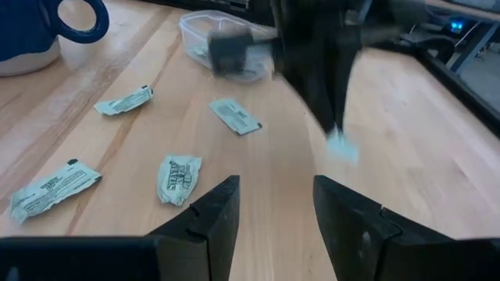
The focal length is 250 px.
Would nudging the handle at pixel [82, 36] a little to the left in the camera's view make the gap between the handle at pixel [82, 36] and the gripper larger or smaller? larger
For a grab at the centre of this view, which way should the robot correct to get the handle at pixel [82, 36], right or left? left
